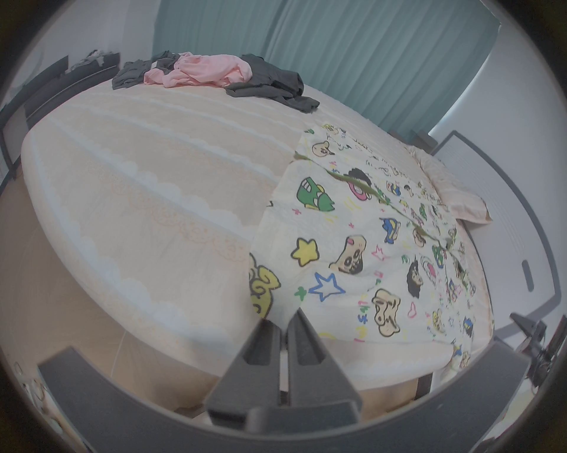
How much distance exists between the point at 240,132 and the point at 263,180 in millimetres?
103

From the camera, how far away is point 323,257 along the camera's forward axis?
0.115 metres

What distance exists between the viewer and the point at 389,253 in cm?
16.1

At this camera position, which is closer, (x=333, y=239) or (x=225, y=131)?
(x=333, y=239)

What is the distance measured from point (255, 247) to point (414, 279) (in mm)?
206

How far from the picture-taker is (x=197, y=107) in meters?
0.200

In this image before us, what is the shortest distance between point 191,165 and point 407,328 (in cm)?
27.9

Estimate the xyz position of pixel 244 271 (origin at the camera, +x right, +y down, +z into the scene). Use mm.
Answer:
(-26, 30, 100)

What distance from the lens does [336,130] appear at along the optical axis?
328 millimetres

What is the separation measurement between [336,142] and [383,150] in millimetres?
322

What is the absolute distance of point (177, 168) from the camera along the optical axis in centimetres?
12.3

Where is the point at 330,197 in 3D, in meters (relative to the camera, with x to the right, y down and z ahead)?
(0.054, -0.033, 0.170)

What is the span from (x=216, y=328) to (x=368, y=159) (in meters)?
0.398

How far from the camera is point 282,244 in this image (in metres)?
0.108

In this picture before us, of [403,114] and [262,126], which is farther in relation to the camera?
[403,114]

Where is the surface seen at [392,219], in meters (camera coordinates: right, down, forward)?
(0.151, -0.010, 0.184)

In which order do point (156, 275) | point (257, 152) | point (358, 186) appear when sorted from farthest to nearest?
point (358, 186) → point (257, 152) → point (156, 275)

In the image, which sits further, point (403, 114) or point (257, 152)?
point (403, 114)

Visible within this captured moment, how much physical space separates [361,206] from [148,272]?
22.2cm

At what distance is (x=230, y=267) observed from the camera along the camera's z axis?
0.321 ft

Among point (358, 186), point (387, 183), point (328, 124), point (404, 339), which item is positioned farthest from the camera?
point (328, 124)

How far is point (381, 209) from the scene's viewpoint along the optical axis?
0.194 metres

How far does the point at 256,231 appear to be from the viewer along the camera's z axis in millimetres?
117
